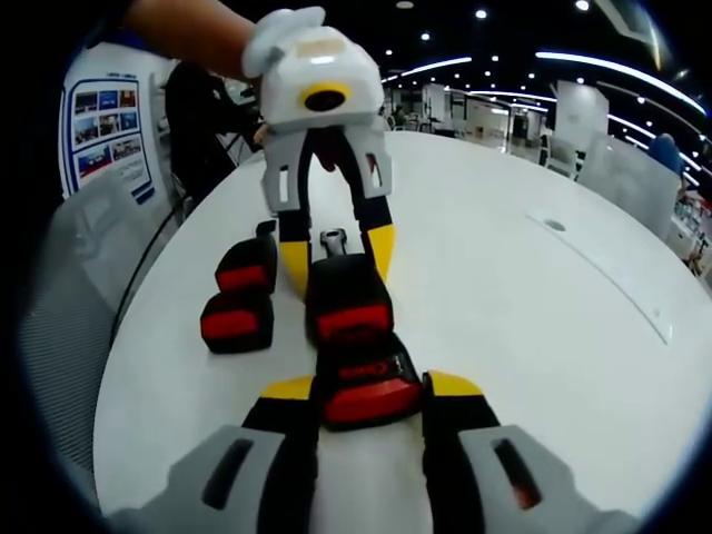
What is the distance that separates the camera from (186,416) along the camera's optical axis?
0.099 m

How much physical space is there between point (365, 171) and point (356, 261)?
67mm

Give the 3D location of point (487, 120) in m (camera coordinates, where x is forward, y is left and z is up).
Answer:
(4.389, -3.084, 3.862)

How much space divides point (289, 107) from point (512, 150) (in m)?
6.076

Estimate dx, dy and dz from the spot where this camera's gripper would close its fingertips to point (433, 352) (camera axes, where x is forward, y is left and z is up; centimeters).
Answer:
(1.4, -3.9, 1.3)

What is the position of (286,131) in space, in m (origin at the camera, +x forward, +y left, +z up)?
(0.138, 0.055, 0.101)

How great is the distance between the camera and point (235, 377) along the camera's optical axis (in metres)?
0.128

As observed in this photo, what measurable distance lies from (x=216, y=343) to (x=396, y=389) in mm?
119

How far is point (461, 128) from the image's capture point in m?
4.746

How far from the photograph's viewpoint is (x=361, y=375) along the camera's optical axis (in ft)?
0.339

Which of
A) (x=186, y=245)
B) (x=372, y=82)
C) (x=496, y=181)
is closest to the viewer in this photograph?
(x=372, y=82)

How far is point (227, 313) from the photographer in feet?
0.437

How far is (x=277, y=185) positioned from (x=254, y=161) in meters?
0.898

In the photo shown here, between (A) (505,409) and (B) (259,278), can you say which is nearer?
(A) (505,409)

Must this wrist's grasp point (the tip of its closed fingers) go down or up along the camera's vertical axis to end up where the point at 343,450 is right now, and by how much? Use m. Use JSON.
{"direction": "down", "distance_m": 0.027}

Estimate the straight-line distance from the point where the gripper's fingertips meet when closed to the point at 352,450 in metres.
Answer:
0.041

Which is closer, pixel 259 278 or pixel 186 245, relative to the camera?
pixel 259 278

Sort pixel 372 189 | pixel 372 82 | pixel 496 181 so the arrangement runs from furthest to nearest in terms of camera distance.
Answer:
pixel 496 181, pixel 372 189, pixel 372 82

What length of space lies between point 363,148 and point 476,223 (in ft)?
0.617

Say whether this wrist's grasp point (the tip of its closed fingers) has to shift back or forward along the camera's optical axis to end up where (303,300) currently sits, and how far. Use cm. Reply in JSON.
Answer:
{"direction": "forward", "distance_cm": 5.7}

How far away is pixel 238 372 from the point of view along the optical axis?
131 millimetres

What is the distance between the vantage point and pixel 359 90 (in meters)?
0.107

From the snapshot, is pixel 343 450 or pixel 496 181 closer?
pixel 343 450

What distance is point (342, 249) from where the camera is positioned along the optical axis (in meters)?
0.229

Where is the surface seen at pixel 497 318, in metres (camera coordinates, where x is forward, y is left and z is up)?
(0.155, -0.100, -0.033)

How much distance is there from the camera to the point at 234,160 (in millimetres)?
923

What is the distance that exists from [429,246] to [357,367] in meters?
0.164
